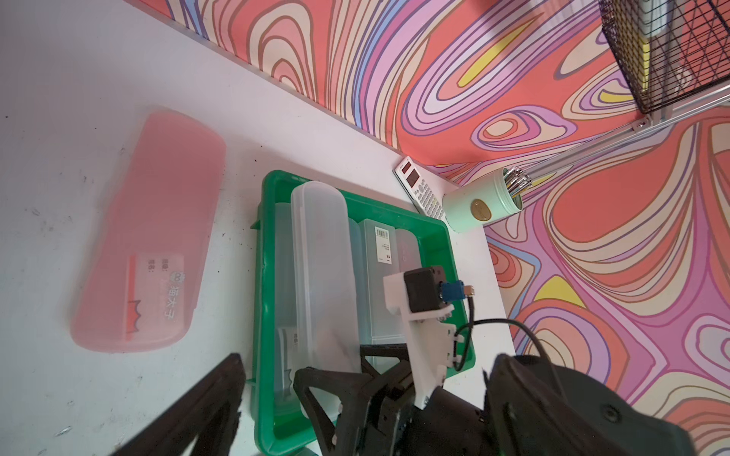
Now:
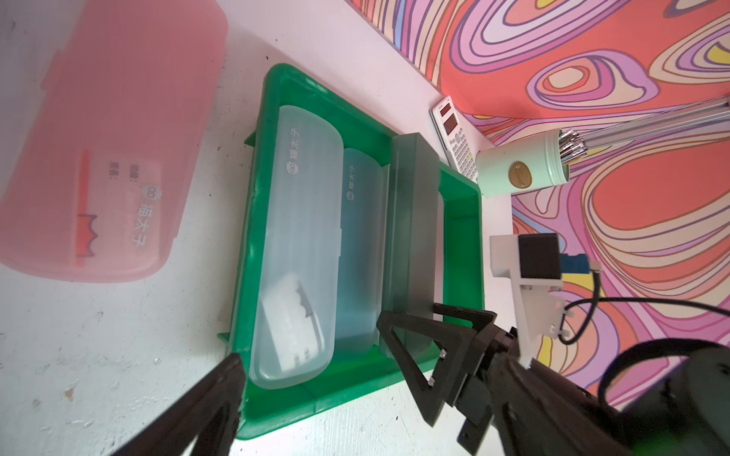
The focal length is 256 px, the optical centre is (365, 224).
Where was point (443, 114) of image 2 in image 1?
[404, 172]
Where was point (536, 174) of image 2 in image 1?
[493, 208]
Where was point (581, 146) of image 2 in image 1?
[524, 179]
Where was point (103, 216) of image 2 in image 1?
[144, 300]
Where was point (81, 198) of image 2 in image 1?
[130, 289]
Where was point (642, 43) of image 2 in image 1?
[548, 98]
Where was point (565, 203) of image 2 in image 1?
[531, 226]
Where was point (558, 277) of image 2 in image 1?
moved
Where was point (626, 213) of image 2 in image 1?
[582, 227]
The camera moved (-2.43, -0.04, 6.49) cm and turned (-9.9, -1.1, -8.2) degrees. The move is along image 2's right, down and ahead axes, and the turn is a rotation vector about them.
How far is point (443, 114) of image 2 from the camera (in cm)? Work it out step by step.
In image 1: (404, 172)
Lens distortion: small, but non-square pixels can throw off triangulation
Depth by eye ~ 47.1 cm
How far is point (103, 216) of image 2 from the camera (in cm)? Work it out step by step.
In image 1: (144, 300)
Lens distortion: small
With the camera's turn undone = (144, 300) rotated by (9.9, 1.1, 8.2) degrees = (153, 223)
Disparity in x = 153 - 103 = 50 px
Pixels from centre = 153 - 365 = -212 px
Depth = (focal length * move right - pixels from centre * move ahead) / disparity = (256 * (-2.43) - (-212) * 6.49) / 50 = (-622.08 - (-1375.88)) / 50 = 753.8 / 50 = 15.1 cm
